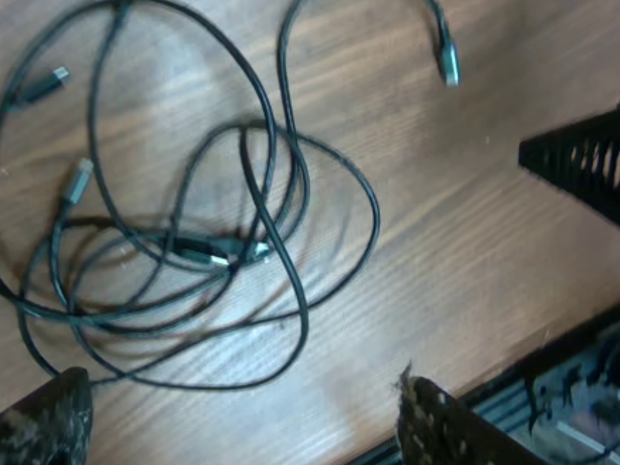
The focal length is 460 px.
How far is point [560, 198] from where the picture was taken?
42.7 cm.
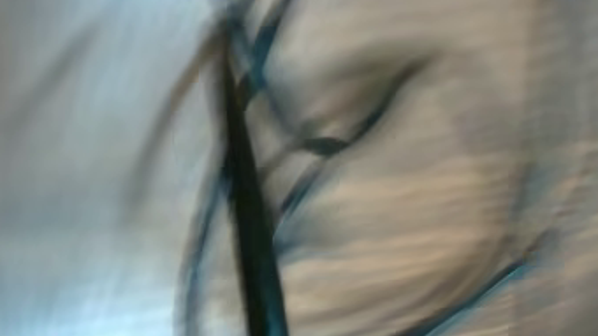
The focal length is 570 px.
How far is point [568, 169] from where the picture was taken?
26.5 cm.
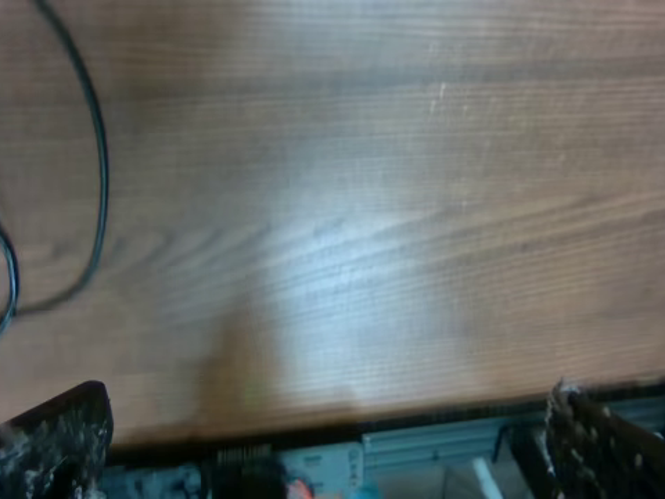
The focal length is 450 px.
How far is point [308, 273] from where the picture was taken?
31.9 cm.
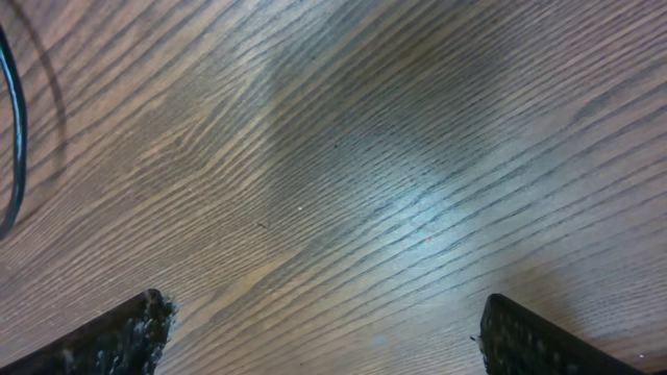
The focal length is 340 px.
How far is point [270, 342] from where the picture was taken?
25.5 cm.
